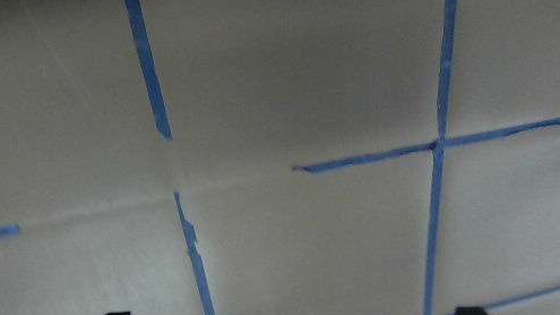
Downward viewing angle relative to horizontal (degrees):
60
